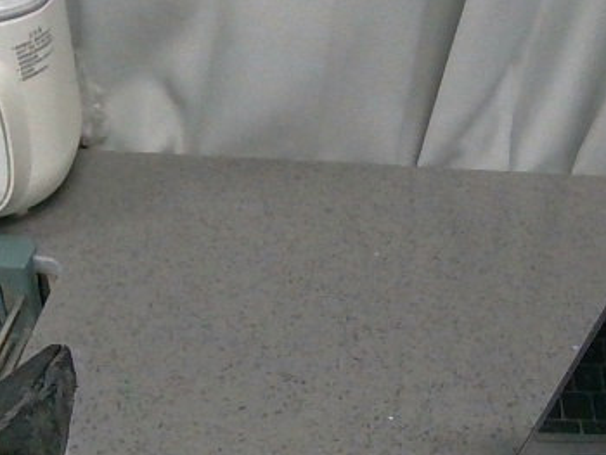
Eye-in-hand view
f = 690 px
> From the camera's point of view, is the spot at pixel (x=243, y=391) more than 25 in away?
No
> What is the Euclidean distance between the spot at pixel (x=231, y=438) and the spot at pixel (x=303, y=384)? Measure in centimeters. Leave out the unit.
6.1
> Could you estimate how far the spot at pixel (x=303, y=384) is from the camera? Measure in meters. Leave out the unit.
0.430
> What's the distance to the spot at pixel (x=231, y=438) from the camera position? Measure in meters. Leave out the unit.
0.391
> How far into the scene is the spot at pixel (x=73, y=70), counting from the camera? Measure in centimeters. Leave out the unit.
58.6
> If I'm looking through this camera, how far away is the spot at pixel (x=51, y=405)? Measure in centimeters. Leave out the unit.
8.8
